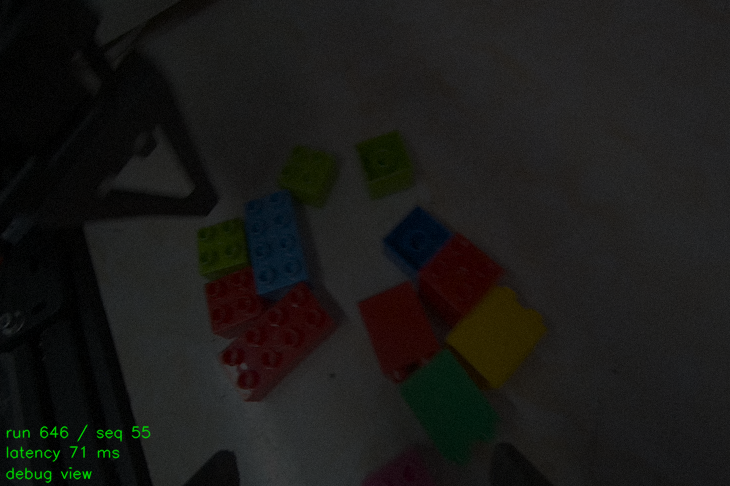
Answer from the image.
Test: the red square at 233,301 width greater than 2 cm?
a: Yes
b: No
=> a
